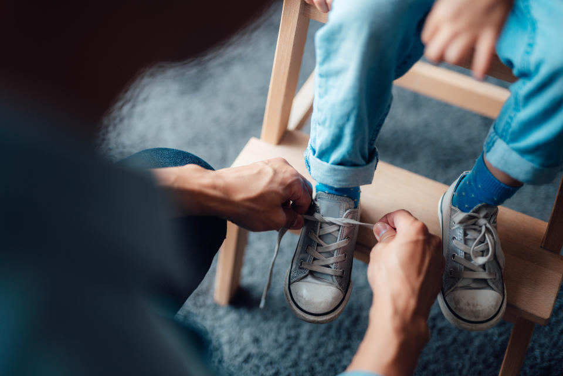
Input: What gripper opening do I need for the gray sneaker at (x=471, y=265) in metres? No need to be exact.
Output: 0.06 m.
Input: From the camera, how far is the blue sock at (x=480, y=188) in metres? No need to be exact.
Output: 0.72 m.
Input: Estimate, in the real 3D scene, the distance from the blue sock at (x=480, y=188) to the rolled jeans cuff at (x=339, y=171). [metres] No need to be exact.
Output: 0.15 m.
